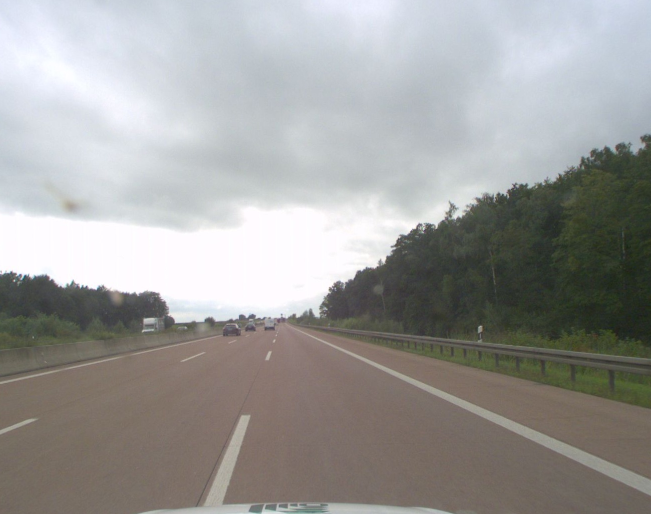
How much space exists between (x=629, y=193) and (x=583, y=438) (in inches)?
2382

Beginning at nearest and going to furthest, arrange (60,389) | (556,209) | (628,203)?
(60,389)
(628,203)
(556,209)

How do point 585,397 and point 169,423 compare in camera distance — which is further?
point 585,397

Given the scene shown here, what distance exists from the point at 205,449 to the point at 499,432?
12.8 ft

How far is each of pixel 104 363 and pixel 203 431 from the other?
46.4 ft

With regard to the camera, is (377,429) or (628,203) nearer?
(377,429)

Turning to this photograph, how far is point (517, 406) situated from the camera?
850 centimetres

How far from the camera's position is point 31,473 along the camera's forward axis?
4.52 meters

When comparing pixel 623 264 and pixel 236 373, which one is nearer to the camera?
pixel 236 373

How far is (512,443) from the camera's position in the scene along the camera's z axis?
5.90 m

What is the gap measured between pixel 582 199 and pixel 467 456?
57732 mm

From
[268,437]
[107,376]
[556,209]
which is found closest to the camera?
[268,437]

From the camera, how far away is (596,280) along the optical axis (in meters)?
57.6

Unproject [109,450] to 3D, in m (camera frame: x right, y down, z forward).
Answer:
(-2.64, 2.31, 5.39)

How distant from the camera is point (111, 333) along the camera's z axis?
24513 mm

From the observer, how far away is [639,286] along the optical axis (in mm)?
62363

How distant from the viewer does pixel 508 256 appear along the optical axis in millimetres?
71551

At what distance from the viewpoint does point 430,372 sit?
552 inches

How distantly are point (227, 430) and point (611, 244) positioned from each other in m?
64.0

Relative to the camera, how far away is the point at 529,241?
80965mm

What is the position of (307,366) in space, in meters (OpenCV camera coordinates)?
(-0.72, 3.75, 16.31)

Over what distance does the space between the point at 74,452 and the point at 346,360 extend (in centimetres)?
1405

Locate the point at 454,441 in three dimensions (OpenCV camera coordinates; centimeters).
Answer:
(155, 226, 589)
